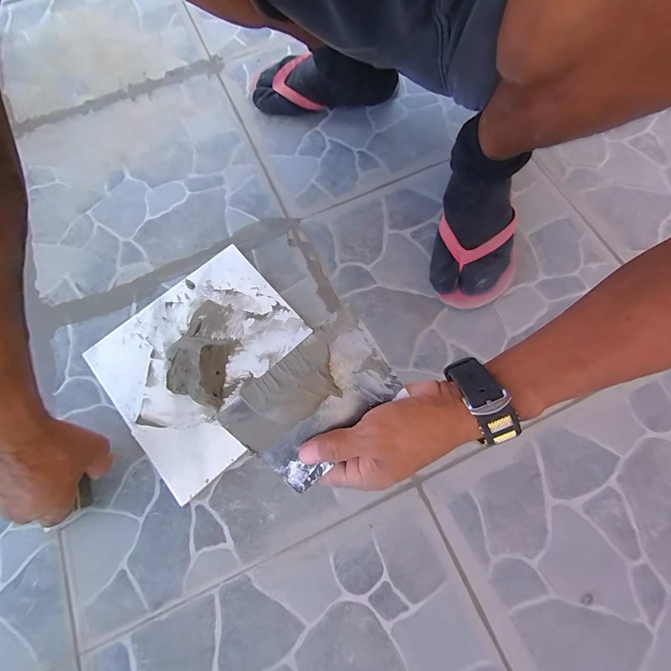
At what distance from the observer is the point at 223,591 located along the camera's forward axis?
0.333 meters

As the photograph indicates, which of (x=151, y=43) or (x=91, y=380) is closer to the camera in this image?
(x=91, y=380)

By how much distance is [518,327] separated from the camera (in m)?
0.412

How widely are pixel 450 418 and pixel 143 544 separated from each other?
376 millimetres

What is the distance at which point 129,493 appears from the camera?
0.366m

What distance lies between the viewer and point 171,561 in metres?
0.343

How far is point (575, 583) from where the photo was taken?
1.056 ft

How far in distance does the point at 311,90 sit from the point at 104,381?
1.813 ft

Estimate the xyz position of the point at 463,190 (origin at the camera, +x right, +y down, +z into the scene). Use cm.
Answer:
(17.2, -19.5, 40.9)

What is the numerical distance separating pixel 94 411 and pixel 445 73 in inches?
23.59

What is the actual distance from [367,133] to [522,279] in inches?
13.89

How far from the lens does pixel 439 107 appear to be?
53.4cm

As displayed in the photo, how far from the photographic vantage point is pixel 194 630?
323mm

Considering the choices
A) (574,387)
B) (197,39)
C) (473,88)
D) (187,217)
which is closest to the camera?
(574,387)

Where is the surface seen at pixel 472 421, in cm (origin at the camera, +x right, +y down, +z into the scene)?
(9.6, 6.1, 21.4)

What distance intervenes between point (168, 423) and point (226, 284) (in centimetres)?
19.9

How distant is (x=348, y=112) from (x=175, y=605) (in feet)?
2.443

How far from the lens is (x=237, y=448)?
0.370 meters

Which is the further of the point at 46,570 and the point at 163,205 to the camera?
the point at 163,205

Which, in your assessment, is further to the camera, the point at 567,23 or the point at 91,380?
the point at 91,380

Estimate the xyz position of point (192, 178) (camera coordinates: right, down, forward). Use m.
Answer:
(-0.241, -0.265, 0.511)

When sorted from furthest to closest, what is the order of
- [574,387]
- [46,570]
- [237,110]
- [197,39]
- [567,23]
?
1. [197,39]
2. [237,110]
3. [46,570]
4. [574,387]
5. [567,23]

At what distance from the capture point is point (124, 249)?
1.543ft
